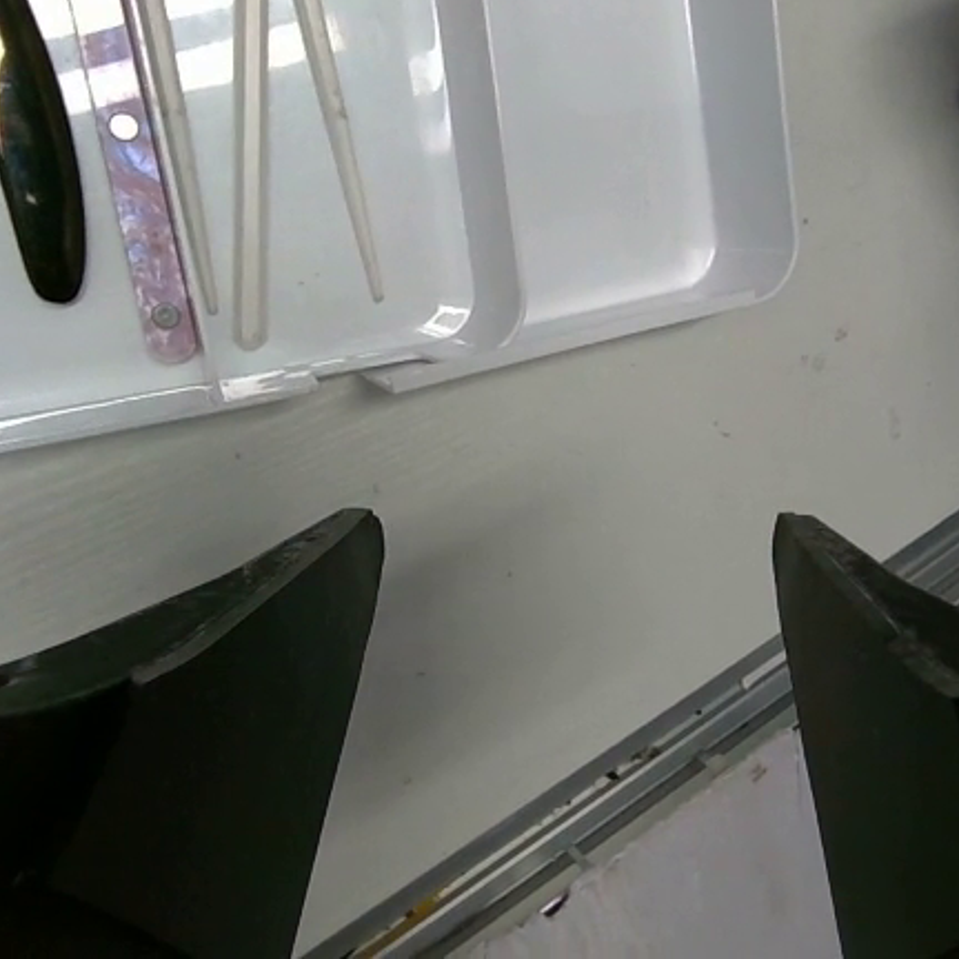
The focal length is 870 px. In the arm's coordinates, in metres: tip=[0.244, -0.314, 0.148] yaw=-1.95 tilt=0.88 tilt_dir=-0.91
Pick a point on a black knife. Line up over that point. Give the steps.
Black knife: pixel (23, 105)
Going straight down, the gripper lands at: (361, 432)
Gap right in the picture ~ -0.078 m
Gap up in the picture ~ 0.085 m
Picture right, in the arm's axes = (cos(yaw), sin(yaw)) = (cos(-1.95), sin(-1.95)) = (-0.370, -0.929)
Picture up, in the arm's axes = (-sin(yaw), cos(yaw)) = (0.929, -0.370)
Move = gap right * picture right + gap up * picture up = -0.078 * (-0.370, -0.929) + 0.085 * (0.929, -0.370) = (0.108, 0.041) m
Target = tip + move = (0.244, -0.314) + (0.108, 0.041) = (0.352, -0.273) m
Distance to move = sqrt(0.108**2 + 0.041**2) = 0.116 m
Lined up already (within 0.02 m)? 0.116 >= 0.02, so no
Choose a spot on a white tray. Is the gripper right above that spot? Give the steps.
White tray: pixel (738, 118)
Going straight down, the gripper lands at: (361, 432)
Gap right in the picture ~ 0.117 m
Gap up in the picture ~ 0.097 m
Picture right, in the arm's axes = (cos(yaw), sin(yaw)) = (cos(-1.95), sin(-1.95)) = (-0.370, -0.929)
Picture up, in the arm's axes = (-sin(yaw), cos(yaw)) = (0.929, -0.370)
Move = gap right * picture right + gap up * picture up = 0.117 * (-0.370, -0.929) + 0.097 * (0.929, -0.370) = (0.047, -0.145) m
Target = tip + move = (0.244, -0.314) + (0.047, -0.145) = (0.291, -0.459) m
Distance to move = sqrt(0.047**2 + (-0.145)**2) = 0.152 m
Lined up (within 0.02 m)? 0.152 >= 0.02, so no
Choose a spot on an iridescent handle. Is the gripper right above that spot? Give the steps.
Iridescent handle: pixel (123, 138)
Going straight down, the gripper lands at: (361, 432)
Gap right in the picture ~ -0.058 m
Gap up in the picture ~ 0.079 m
Picture right, in the arm's axes = (cos(yaw), sin(yaw)) = (cos(-1.95), sin(-1.95)) = (-0.370, -0.929)
Picture up, in the arm's axes = (-sin(yaw), cos(yaw)) = (0.929, -0.370)
Move = gap right * picture right + gap up * picture up = -0.058 * (-0.370, -0.929) + 0.079 * (0.929, -0.370) = (0.095, 0.025) m
Target = tip + move = (0.244, -0.314) + (0.095, 0.025) = (0.339, -0.289) m
Distance to move = sqrt(0.095**2 + 0.025**2) = 0.098 m
Lined up (within 0.02 m)? 0.098 >= 0.02, so no
